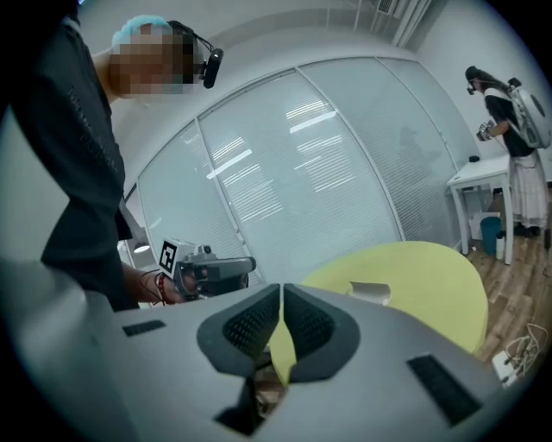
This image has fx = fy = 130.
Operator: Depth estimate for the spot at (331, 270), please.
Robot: Approximately 68.9 cm.
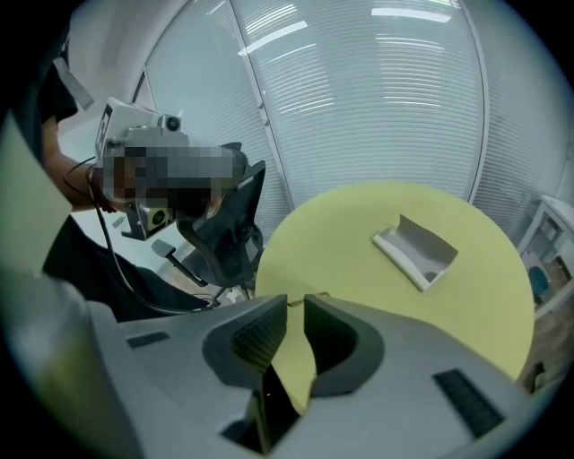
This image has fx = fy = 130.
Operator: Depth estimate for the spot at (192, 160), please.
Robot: Approximately 6.9 cm.
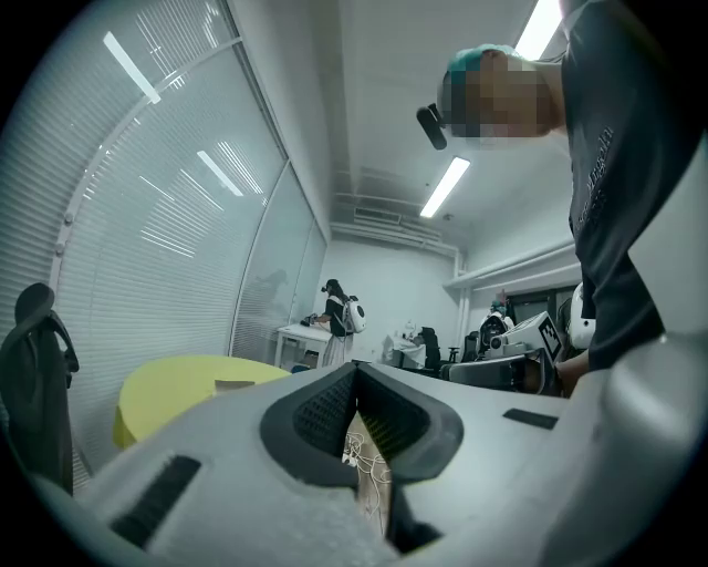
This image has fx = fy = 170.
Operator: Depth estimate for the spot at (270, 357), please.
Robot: Approximately 169.9 cm.
